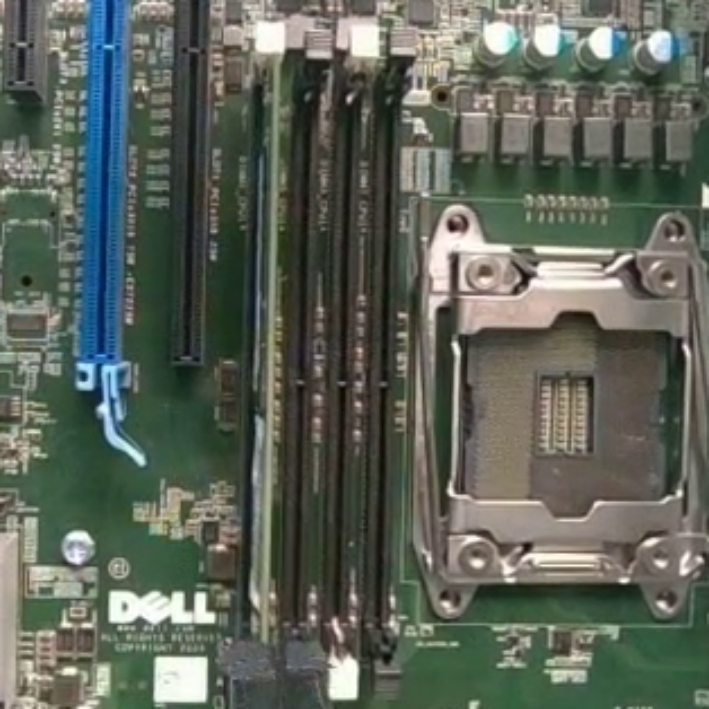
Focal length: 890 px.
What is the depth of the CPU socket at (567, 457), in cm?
22.4
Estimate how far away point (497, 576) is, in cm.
22.0
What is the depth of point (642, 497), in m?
0.225
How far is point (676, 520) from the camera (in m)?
0.223
